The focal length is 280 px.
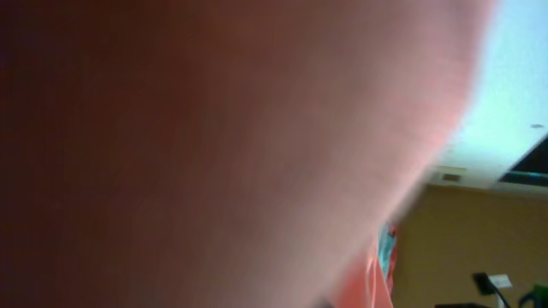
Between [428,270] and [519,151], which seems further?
[428,270]

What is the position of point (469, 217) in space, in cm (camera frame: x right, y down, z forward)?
(73.3, 23.8, 103.5)

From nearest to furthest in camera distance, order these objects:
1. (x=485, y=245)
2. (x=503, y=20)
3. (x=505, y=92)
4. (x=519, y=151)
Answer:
(x=503, y=20), (x=505, y=92), (x=519, y=151), (x=485, y=245)

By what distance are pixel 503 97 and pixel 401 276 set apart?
2.349 feet

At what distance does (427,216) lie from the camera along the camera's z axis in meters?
1.10

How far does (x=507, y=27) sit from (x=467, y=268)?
0.85 metres

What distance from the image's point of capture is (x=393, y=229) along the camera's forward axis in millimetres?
1022

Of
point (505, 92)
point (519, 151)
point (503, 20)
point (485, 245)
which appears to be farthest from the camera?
point (485, 245)

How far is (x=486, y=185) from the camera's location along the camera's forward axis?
3.355 ft

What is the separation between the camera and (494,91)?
566 millimetres

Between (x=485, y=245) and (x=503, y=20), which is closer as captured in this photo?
(x=503, y=20)

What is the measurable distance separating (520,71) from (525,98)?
9.8 centimetres

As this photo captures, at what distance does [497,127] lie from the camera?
67.5 centimetres

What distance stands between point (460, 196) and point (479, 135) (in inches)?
18.15

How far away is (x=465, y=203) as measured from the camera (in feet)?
3.50

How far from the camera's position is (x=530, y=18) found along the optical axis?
0.41 metres

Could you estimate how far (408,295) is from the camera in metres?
0.97

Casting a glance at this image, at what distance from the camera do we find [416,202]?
3.767ft

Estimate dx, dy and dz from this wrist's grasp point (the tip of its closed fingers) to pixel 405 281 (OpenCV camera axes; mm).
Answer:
(474, 427, 902)

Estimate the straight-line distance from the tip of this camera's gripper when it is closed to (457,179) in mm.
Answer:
1176

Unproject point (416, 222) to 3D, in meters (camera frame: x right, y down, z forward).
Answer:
(0.566, 0.269, 1.104)

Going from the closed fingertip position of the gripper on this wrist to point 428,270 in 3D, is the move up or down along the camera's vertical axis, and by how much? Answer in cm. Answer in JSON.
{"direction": "down", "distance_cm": 38.5}

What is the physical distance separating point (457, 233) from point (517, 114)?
22.67 inches

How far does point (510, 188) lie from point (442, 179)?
21.8 cm

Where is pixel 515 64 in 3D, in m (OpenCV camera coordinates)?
(0.430, -0.161, 0.492)

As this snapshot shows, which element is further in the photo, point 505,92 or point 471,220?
point 471,220
